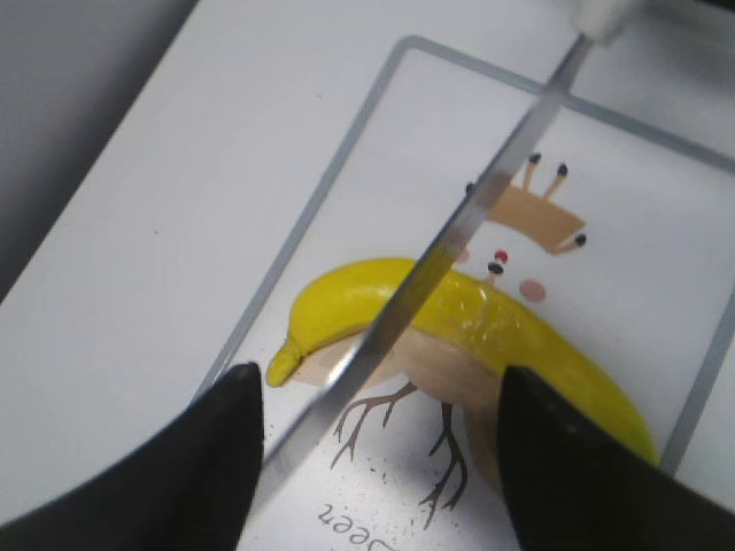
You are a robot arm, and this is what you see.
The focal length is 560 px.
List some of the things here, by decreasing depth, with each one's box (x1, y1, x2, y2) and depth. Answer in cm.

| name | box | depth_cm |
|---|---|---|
| white cutting board | [237, 47, 735, 550] | 27.8 |
| yellow banana | [268, 258, 657, 463] | 27.2 |

